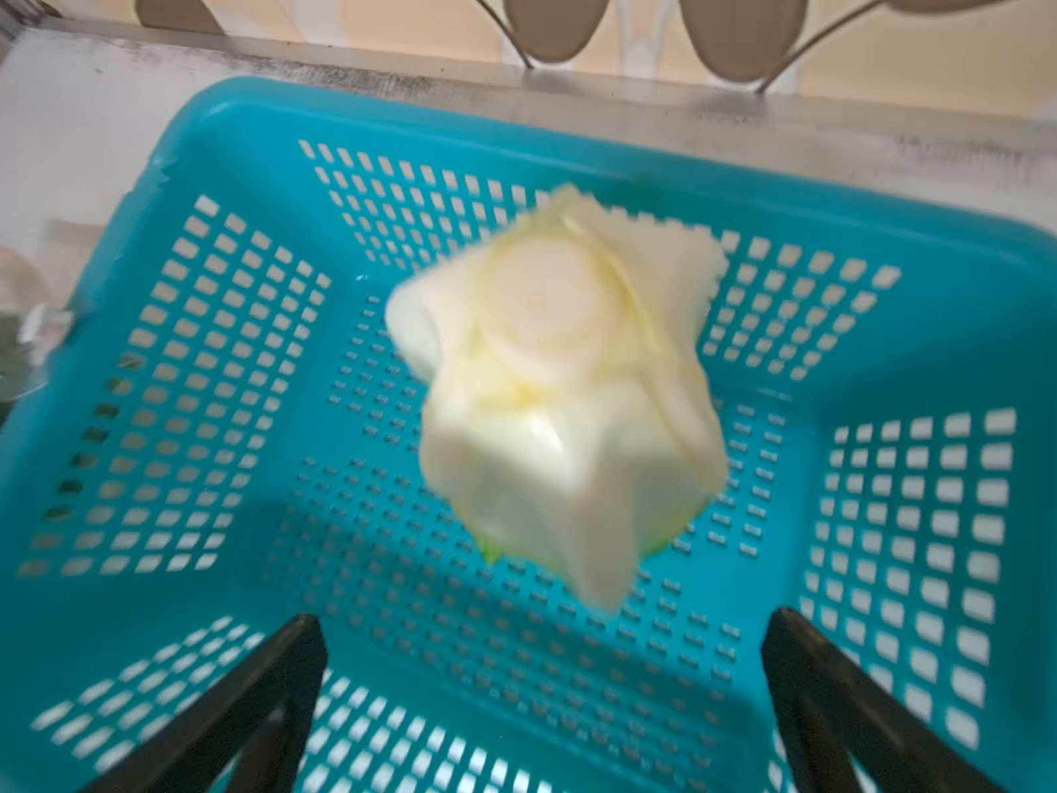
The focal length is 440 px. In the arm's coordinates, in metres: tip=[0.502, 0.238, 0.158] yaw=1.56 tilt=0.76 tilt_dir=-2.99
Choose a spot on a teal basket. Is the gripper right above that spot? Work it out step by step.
Teal basket: at (96, 289)
Where the gripper would land: (576, 576)
Gap right in the picture ≈ -0.191 m
Gap up in the picture ≈ 0.109 m
Picture right, in the arm's axes = (cos(yaw), sin(yaw)) = (cos(1.56), sin(1.56)) = (0.011, 1.000)
Picture up, in the arm's axes = (-sin(yaw), cos(yaw)) = (-1.000, 0.011)
Move = gap right × picture right + gap up × picture up = -0.191 × (0.011, 1.000) + 0.109 × (-1.000, 0.011) = (-0.111, -0.190) m
Goal = tip + move = (0.502, 0.238) + (-0.111, -0.190) = (0.391, 0.048) m
Length of the move = √((-0.111)² + (-0.190)²) = 0.220 m
Lined up (within 0.02 m)? 0.220 ≥ 0.02, so no
